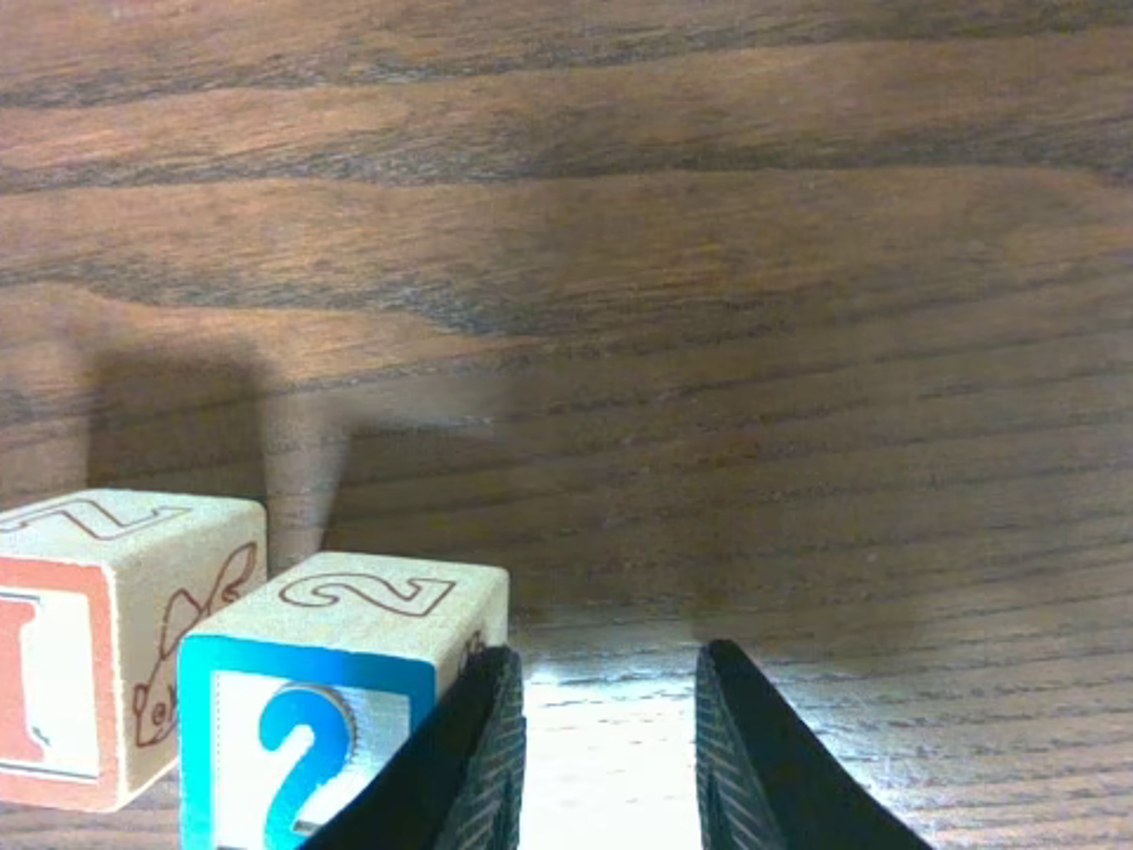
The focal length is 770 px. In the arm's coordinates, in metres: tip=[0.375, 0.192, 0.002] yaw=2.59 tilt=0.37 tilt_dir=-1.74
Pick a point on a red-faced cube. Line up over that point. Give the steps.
Red-faced cube: at (48, 598)
Spot straight below the gripper: (611, 661)
Error right in the image ≈ -0.059 m
Error up in the image ≈ 0.015 m
Image right, in the arm's axes = (cos(yaw), sin(yaw)) = (cos(2.59), sin(2.59)) = (-0.852, 0.524)
Image up, in the arm's axes = (-sin(yaw), cos(yaw)) = (-0.524, -0.852)
Move = error right × image right + error up × image up = -0.059 × (-0.852, 0.524) + 0.015 × (-0.524, -0.852) = (0.042, -0.044) m
Target = tip + move = (0.375, 0.192) + (0.042, -0.044) = (0.417, 0.148) m
Distance to move = √(0.042² + (-0.044)²) = 0.061 m
Lined up before moving (within 0.02 m)? 0.061 ≥ 0.02, so no
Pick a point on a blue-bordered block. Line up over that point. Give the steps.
Blue-bordered block: at (319, 664)
Spot straight below the gripper: (611, 661)
Error right in the image ≈ -0.027 m
Error up in the image ≈ 0.011 m
Image right, in the arm's axes = (cos(yaw), sin(yaw)) = (cos(2.59), sin(2.59)) = (-0.852, 0.524)
Image up, in the arm's axes = (-sin(yaw), cos(yaw)) = (-0.524, -0.852)
Move = error right × image right + error up × image up = -0.027 × (-0.852, 0.524) + 0.011 × (-0.524, -0.852) = (0.017, -0.024) m
Target = tip + move = (0.375, 0.192) + (0.017, -0.024) = (0.392, 0.168) m
Distance to move = √(0.017² + (-0.024)²) = 0.029 m
Lined up before moving (within 0.02 m)? 0.029 ≥ 0.02, so no
